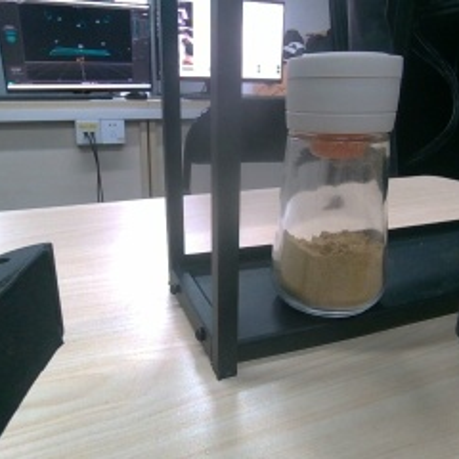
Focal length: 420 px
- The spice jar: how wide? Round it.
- ~6cm
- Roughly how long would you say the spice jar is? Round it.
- ~15cm
